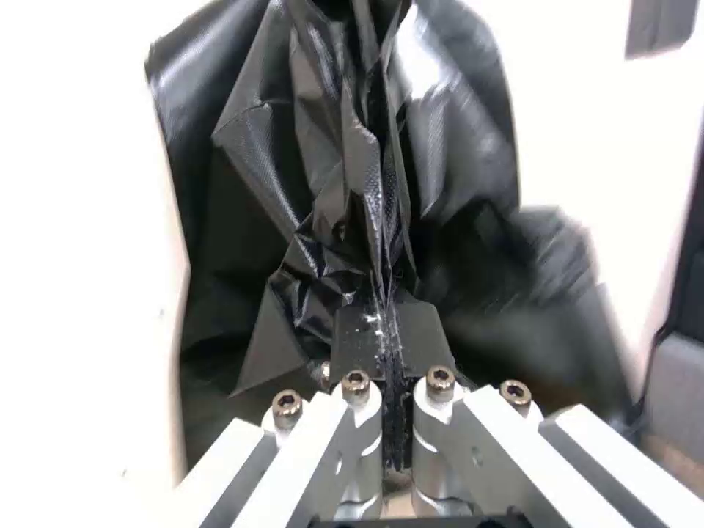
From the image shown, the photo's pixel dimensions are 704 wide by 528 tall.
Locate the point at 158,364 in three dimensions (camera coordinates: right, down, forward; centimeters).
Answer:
(-17.8, 6.7, 33.1)

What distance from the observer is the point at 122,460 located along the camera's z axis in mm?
334

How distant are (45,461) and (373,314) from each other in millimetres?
339

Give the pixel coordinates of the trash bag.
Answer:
(344,192)

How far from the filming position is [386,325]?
0.117m

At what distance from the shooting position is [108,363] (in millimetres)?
311

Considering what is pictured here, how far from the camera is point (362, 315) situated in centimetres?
12.3

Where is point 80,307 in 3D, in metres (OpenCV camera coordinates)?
(-0.224, 0.024, 0.293)

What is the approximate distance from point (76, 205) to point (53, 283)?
2.00 inches

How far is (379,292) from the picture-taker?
13.1 cm

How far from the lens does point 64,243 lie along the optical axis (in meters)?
0.280

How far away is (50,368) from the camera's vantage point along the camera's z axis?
290mm

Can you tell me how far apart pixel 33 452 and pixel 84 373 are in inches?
2.39

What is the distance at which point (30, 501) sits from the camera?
11.86 inches
